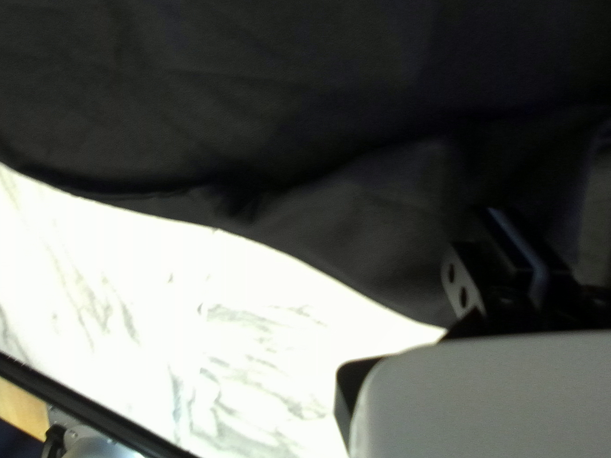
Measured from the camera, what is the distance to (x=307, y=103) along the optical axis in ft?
0.70

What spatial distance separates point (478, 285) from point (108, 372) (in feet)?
1.22

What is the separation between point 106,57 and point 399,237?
0.18 metres

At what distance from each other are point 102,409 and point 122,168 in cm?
29.7

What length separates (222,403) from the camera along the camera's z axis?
0.36 meters

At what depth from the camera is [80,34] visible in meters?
0.24

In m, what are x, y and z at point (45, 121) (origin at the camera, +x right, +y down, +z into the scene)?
(-0.158, -0.066, 0.279)

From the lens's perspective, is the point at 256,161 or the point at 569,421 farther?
the point at 256,161

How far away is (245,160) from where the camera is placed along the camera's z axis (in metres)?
0.24

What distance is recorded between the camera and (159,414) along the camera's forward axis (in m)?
0.40

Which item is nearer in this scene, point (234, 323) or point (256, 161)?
point (256, 161)

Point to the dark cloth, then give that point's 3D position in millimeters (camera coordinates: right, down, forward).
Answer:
(169, 102), at (-70, -66, 239)

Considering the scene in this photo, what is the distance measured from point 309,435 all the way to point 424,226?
21.5 centimetres

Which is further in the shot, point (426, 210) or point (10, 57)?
point (10, 57)

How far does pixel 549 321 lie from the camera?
0.405ft

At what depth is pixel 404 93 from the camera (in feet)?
0.64

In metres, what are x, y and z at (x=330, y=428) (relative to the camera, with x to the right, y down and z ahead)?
(0.005, 0.038, 0.087)

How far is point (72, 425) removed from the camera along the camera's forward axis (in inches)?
18.58
